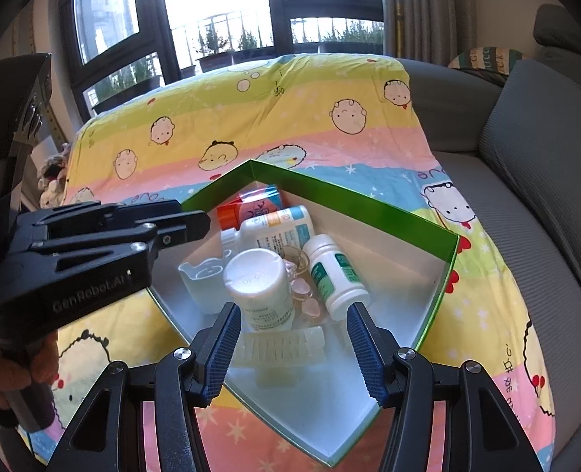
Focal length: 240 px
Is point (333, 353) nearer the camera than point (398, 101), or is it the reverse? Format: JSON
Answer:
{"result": "point (333, 353)"}
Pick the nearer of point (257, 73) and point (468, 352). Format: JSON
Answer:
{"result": "point (468, 352)"}
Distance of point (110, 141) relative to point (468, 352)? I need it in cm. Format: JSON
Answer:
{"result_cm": 85.0}
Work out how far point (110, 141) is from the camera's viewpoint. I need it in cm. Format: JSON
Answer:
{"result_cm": 49.6}
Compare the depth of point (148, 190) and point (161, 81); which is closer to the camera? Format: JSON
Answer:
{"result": "point (148, 190)"}
